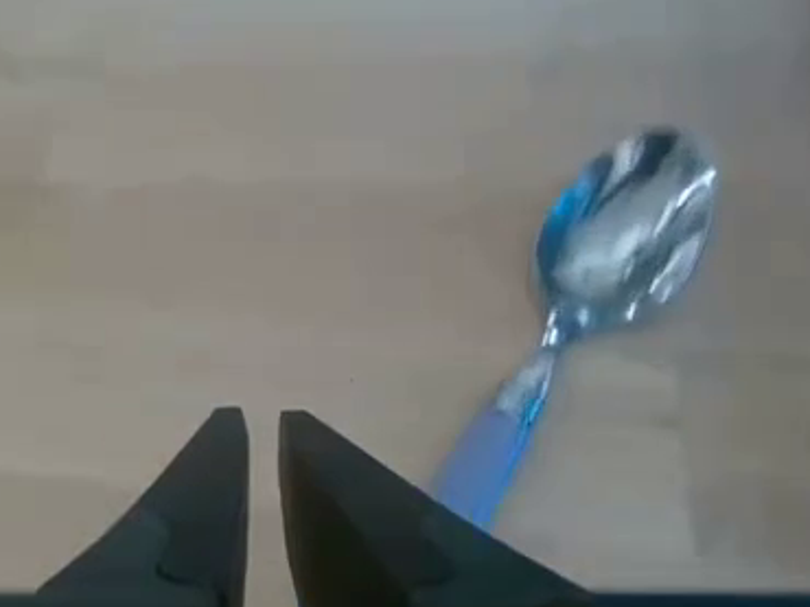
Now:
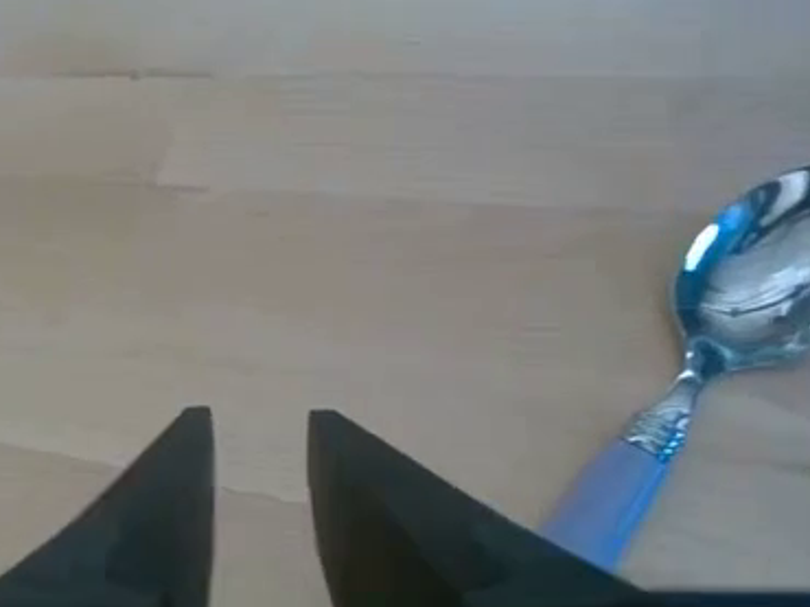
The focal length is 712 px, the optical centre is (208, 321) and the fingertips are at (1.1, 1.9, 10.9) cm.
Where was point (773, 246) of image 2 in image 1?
[616, 212]
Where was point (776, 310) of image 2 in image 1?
[620, 274]
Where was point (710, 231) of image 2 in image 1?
[562, 198]
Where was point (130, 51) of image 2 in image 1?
[2, 49]
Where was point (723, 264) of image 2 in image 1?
[574, 230]
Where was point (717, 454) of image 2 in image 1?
[575, 417]
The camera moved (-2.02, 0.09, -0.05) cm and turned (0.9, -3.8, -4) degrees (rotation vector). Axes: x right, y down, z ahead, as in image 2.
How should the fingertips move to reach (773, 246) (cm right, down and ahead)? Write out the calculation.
Same point in image 1: (616, 212)
Lens distortion: small
With the camera's turn undone = (616, 212) rotated by (-0.9, 3.8, 4) degrees = (687, 251)
Parallax in x = 687 - 773 = -86 px
Pixels from centre = 687 - 208 = 479 px
Depth = (focal length * move right - pixels from centre * move ahead) / parallax = (712 * (-2.02) - 479 * (-0.05)) / (-86) = (-1438.24 - (-23.95)) / (-86) = -1414.29 / (-86) = 16.4 cm
Right of the camera: about 13.2 cm
Down from the camera: about -1.8 cm
From the fingertips = (right, down, depth) - fingertips = (13.2, -1.8, 16.4) - (1.1, 1.9, 10.9) = (12.1, -3.7, 5.5) cm
Is that point where the fingertips would close? no
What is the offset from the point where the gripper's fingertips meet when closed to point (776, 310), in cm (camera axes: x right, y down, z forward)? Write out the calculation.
Same point in image 1: (620, 274)
Lens distortion: small
With the camera's turn undone = (620, 274) rotated by (-0.9, 3.8, 4) degrees = (687, 315)
Parallax in x = 687 - 776 = -89 px
Pixels from centre = 687 - 208 = 479 px
Depth = (focal length * move right - pixels from centre * move ahead) / parallax = (712 * (-2.02) - 479 * (-0.05)) / (-89) = (-1438.24 - (-23.95)) / (-89) = -1414.29 / (-89) = 15.9 cm
Right of the camera = (x - centre x) * depth / focal length = (776 - 208) * 15.9 / 712 = 12.7 cm
Down from the camera = (y - centre y) * depth / focal length = (310 - 321) * 15.9 / 712 = -0.2 cm
From the fingertips = (right, down, depth) - fingertips = (12.7, -0.2, 15.9) - (1.1, 1.9, 10.9) = (11.6, -2.1, 5.0) cm
Is that point where the fingertips would close? no
